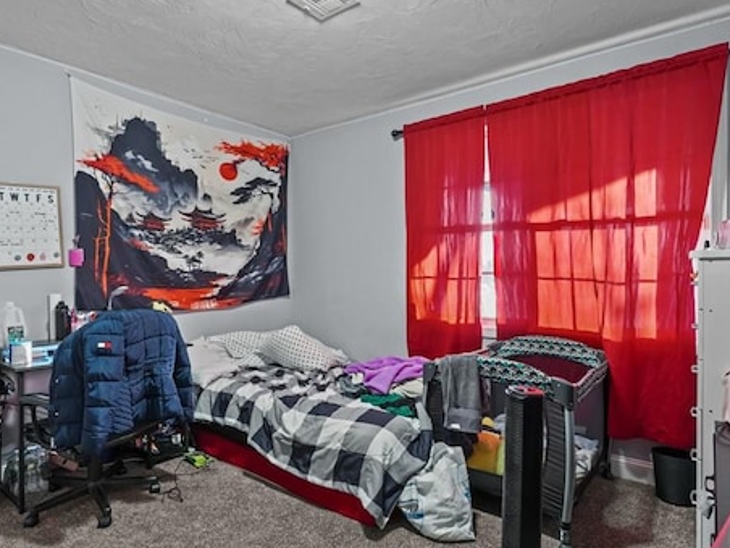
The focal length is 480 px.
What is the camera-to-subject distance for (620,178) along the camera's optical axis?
291 cm

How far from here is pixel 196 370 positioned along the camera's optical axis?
10.6 feet

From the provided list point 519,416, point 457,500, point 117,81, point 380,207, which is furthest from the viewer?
point 380,207

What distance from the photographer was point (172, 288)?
3543 millimetres

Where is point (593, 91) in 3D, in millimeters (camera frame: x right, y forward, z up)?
(1333, 3006, 1080)

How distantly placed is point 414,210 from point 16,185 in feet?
8.63

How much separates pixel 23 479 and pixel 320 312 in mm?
2614

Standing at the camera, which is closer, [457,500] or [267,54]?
[457,500]

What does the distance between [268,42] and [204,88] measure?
86 centimetres

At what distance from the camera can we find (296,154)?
456 centimetres

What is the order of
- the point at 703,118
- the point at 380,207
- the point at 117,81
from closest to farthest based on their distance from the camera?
the point at 703,118 → the point at 117,81 → the point at 380,207

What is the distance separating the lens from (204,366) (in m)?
3.30

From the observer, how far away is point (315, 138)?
442 centimetres

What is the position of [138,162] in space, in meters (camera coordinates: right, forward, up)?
(-1.62, 3.29, 0.79)

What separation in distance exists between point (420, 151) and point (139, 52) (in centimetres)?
202

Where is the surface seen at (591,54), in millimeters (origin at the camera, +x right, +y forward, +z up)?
(1355, 3073, 1329)

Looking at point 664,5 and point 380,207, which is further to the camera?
point 380,207

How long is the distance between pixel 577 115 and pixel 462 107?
0.81 m

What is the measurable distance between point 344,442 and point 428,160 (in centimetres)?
216

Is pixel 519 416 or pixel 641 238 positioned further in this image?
pixel 641 238

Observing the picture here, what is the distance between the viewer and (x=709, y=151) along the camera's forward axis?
2668mm

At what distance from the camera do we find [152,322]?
2314mm

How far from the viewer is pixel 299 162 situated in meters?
4.54
